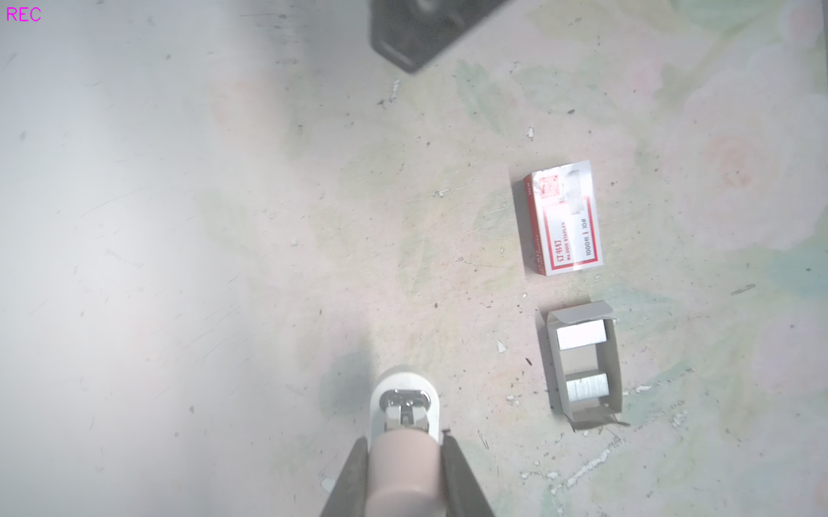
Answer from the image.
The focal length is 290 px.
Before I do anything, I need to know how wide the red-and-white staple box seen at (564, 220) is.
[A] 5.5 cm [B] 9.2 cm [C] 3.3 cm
[C]
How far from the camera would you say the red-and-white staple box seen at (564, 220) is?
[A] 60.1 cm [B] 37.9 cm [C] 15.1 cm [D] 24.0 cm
[C]
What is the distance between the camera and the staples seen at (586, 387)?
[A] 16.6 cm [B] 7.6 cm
[A]
